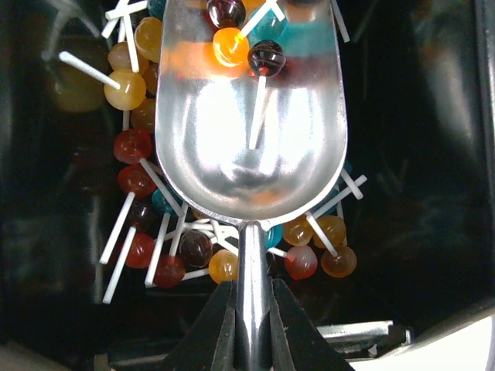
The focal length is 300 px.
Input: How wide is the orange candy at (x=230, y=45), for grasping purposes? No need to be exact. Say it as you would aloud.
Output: Twelve millimetres
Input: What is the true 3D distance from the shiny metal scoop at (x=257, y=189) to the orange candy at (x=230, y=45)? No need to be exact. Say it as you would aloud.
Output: Fifty millimetres
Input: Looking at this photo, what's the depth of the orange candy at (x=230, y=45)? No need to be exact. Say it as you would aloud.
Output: One hundred two millimetres
